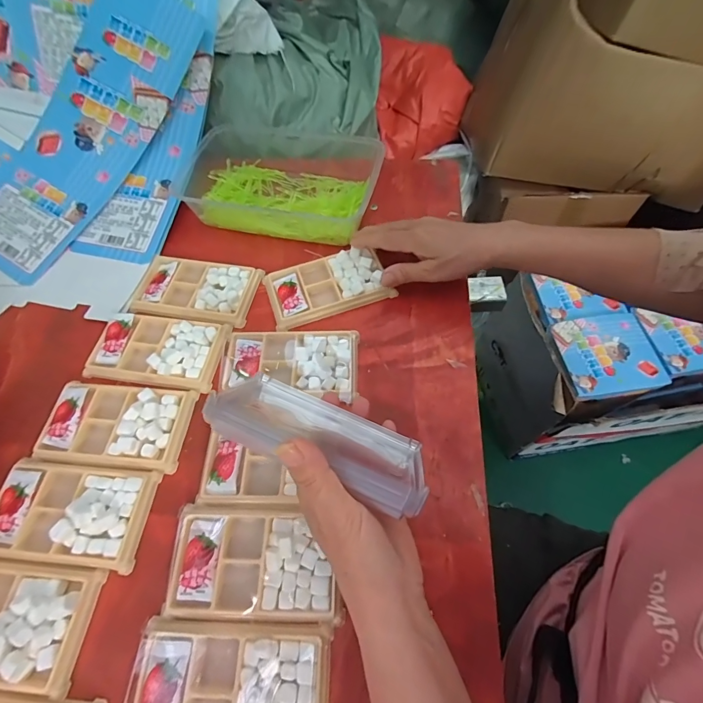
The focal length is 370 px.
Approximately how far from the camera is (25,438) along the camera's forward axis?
1.160 ft

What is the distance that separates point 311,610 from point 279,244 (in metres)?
0.380

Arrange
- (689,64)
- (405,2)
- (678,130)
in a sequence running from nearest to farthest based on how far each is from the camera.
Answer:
(689,64) → (678,130) → (405,2)

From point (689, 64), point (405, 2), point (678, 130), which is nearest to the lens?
point (689, 64)

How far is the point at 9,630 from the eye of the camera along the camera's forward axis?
261 millimetres

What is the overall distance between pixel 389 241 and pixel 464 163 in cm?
68.2

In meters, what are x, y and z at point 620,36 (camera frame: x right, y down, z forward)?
(0.443, -0.518, 0.604)

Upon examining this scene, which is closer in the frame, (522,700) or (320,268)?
(522,700)

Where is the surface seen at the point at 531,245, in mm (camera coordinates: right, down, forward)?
(165, -98, 337)

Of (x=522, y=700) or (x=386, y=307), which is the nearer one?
(x=522, y=700)

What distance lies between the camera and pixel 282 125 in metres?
0.567

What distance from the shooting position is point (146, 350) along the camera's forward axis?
15.46 inches

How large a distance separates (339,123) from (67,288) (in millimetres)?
472

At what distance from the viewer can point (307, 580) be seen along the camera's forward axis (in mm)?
282

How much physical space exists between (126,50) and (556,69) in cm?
67.6

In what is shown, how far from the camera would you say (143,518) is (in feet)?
1.029

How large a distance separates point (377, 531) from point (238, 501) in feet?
0.495

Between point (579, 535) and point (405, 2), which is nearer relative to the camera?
point (579, 535)

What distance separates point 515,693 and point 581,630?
0.249 ft

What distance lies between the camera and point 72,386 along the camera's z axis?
36.4 cm

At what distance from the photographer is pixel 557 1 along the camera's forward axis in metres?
0.609

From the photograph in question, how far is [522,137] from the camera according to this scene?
2.435ft

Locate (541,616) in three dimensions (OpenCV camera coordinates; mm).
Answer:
(164, 228, 316)
